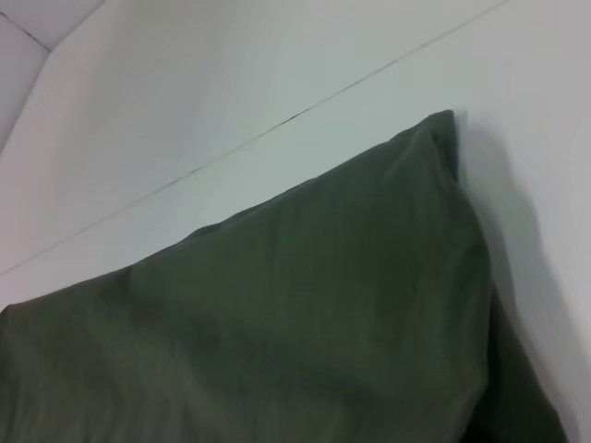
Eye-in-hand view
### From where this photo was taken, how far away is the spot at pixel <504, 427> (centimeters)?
Around 21.7 centimeters.

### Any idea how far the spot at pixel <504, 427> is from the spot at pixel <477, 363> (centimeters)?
About 2.6 centimeters apart.

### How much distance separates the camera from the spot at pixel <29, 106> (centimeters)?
Estimated at 106.4 centimeters.

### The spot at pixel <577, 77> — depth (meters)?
About 0.287 meters from the camera.

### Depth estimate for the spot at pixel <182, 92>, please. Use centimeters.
Roughly 62.0 centimeters.

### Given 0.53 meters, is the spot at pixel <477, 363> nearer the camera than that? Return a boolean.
True

